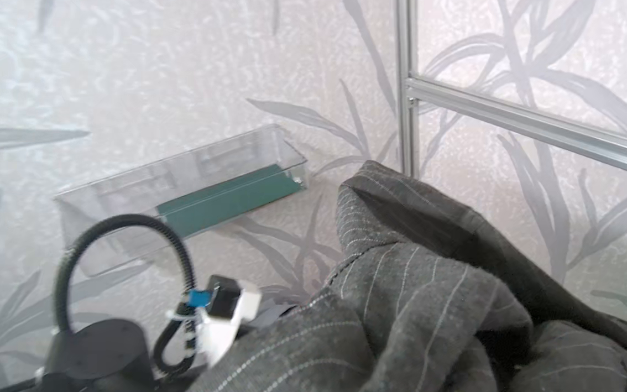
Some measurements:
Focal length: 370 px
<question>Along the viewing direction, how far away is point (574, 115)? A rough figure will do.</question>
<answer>0.53 metres</answer>
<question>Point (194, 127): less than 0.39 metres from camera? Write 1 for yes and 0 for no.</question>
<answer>0</answer>
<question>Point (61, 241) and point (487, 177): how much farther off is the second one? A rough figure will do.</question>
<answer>0.09 metres</answer>
